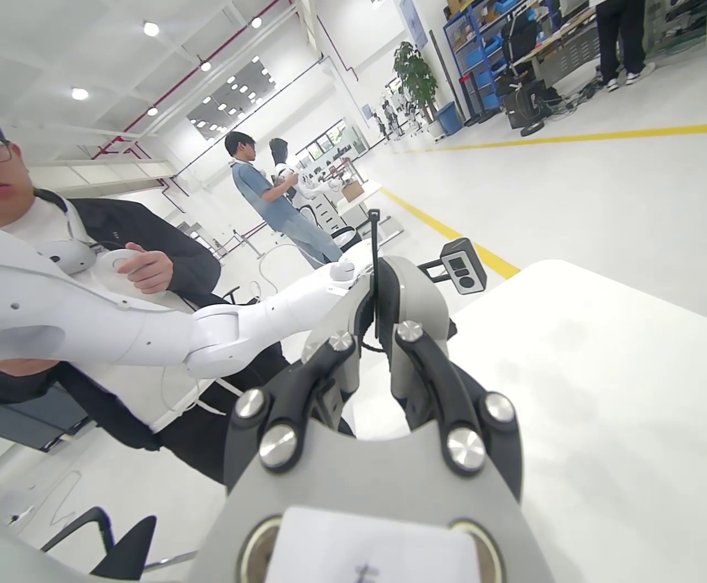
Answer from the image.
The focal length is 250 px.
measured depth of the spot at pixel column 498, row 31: 3.6 metres
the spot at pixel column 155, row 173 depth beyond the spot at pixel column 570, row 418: 5.4 metres
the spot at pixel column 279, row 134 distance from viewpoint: 6.1 metres
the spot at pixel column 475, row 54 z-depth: 3.8 metres
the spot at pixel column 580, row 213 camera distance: 1.6 metres
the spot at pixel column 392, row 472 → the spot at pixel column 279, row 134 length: 7.3 metres
